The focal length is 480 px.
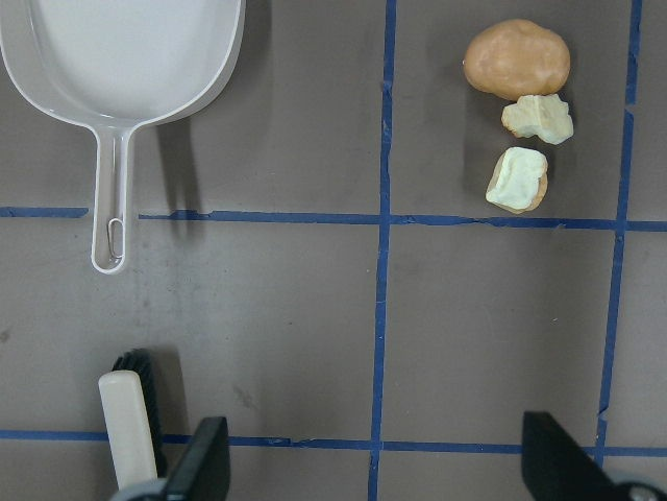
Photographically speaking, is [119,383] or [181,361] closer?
[119,383]

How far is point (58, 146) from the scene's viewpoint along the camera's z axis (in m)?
0.489

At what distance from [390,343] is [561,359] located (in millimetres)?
177

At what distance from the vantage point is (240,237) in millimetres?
494

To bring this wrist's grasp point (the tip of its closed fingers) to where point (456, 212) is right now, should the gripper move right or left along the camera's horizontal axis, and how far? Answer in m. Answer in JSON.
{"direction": "right", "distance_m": 0.110}

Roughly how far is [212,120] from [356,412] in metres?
0.334

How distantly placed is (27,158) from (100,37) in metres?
0.143

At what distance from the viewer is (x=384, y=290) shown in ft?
1.630

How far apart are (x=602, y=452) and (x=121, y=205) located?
53.9 cm

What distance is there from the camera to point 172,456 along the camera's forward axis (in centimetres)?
52.1

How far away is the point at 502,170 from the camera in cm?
45.2

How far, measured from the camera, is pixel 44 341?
1.672 feet

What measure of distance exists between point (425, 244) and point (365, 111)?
0.146m

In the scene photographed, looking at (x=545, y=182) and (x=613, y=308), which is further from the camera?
(x=613, y=308)

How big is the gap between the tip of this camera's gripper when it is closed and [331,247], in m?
0.339

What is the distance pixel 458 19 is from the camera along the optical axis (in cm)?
46.7

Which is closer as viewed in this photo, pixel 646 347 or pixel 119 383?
pixel 119 383

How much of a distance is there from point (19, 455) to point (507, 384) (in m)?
0.529

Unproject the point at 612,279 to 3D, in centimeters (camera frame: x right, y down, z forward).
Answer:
(28.0, 2.9, 49.1)

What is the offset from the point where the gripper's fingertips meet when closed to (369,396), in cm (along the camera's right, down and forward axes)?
(2.4, 9.5, 34.8)

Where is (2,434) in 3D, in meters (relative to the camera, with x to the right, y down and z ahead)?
(-0.361, 0.199, 0.521)

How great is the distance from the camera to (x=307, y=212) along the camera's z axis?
490mm

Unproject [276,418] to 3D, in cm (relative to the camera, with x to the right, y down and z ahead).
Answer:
(-6.2, 17.7, 51.3)

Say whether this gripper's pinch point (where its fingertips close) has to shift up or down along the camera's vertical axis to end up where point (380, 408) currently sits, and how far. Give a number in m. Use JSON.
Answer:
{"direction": "down", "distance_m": 0.108}

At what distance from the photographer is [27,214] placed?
1.628ft
